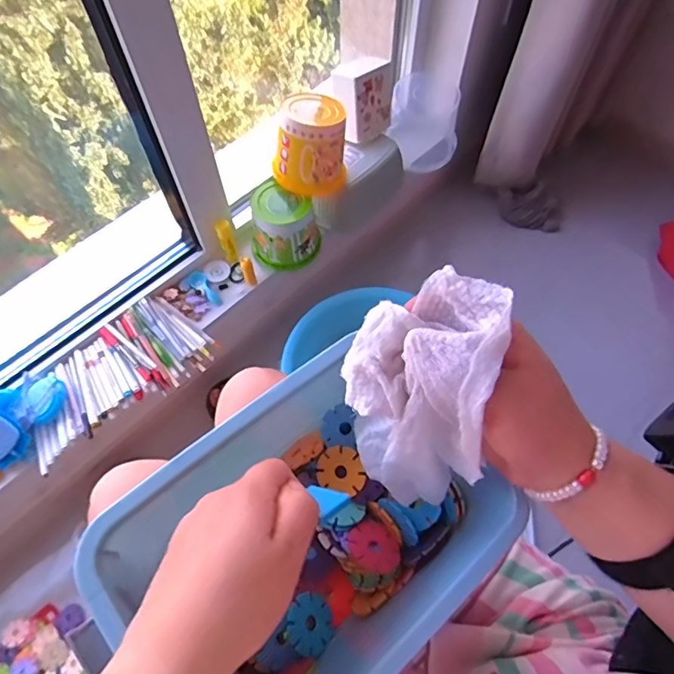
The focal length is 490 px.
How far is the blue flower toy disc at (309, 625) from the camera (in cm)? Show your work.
Opposite edges: (309, 591), (309, 658)
True size ≈ 5.0 cm
Size in pixels = 658 − 591 = 67 px
Depth = focal length × true size / size in pixels = 490 × 5.0 / 67 = 36.6 cm
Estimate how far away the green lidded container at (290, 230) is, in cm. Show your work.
Opposite edges: (273, 178), (273, 269)
True size ≈ 17.5 cm
Size in pixels = 269 − 178 = 91 px
Depth = focal length × true size / size in pixels = 490 × 17.5 / 91 = 94.2 cm
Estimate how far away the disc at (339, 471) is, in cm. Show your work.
Opposite edges: (351, 448), (351, 496)
True size ≈ 4.0 cm
Size in pixels = 496 − 448 = 48 px
Depth = focal length × true size / size in pixels = 490 × 4.0 / 48 = 40.8 cm
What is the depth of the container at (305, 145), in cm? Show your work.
Opposite edges: (309, 92), (309, 198)
True size ≈ 19.1 cm
Size in pixels = 198 − 92 = 106 px
Depth = focal length × true size / size in pixels = 490 × 19.1 / 106 = 88.3 cm
